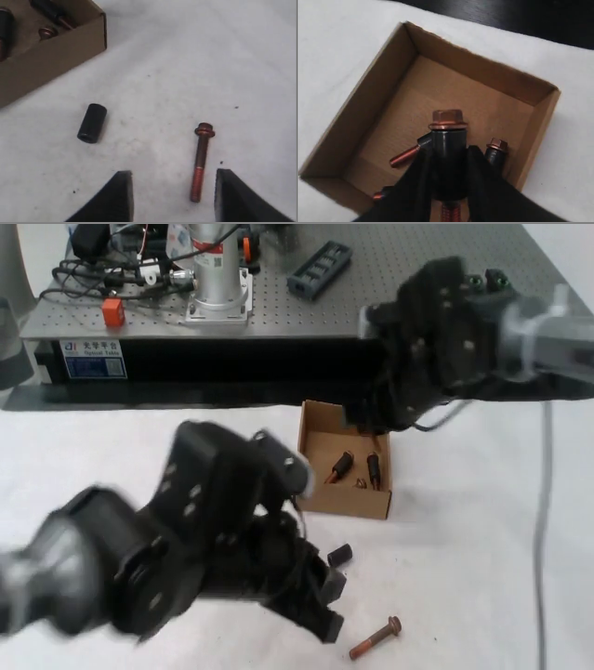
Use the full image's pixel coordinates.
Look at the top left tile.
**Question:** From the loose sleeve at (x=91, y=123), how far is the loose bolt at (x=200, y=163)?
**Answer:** ~106 mm

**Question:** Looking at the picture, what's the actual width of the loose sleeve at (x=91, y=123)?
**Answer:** ~18 mm

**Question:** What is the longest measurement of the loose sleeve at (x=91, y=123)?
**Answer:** ~37 mm

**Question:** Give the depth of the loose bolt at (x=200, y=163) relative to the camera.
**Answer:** ~247 mm

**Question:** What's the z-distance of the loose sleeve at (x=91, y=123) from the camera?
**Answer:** ~236 mm

